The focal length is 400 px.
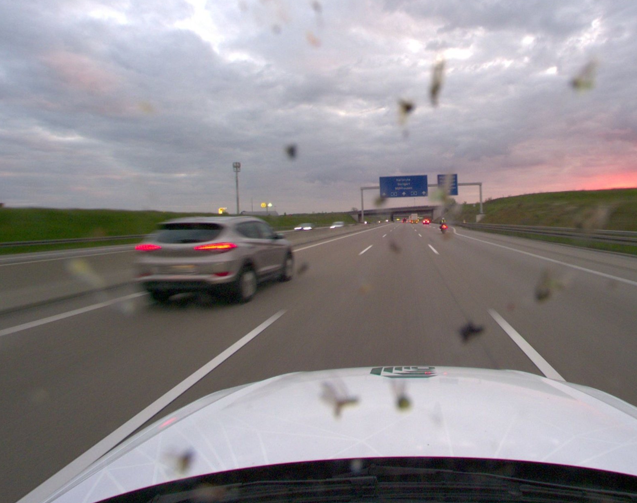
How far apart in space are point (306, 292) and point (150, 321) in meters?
3.75

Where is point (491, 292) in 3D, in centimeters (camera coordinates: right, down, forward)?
(356, 84, 768)

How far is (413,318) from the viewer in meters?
5.99

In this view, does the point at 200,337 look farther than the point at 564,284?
No

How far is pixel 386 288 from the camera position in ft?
28.5

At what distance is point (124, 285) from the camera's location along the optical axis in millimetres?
5025

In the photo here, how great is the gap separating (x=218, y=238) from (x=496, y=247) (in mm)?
16076

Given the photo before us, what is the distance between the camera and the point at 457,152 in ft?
226

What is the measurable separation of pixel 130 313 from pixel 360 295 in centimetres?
421

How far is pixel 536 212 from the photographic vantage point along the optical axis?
38.5 meters

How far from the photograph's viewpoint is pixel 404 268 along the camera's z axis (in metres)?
11.9

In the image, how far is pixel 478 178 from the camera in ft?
224

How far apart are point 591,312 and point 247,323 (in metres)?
5.31

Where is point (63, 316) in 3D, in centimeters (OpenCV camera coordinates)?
(-271, 67, 510)

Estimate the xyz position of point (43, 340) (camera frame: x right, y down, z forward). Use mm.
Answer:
(-3299, 1048, 5817)

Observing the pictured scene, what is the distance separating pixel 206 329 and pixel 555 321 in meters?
5.00

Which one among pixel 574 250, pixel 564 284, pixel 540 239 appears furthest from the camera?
pixel 540 239

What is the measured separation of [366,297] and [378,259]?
7728 millimetres

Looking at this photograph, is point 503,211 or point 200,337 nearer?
point 200,337

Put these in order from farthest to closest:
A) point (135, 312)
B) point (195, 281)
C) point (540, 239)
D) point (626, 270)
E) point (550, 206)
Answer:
point (550, 206) → point (540, 239) → point (626, 270) → point (195, 281) → point (135, 312)

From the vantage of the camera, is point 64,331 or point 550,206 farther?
point 550,206

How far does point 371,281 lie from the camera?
9789mm

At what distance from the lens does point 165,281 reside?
218 inches
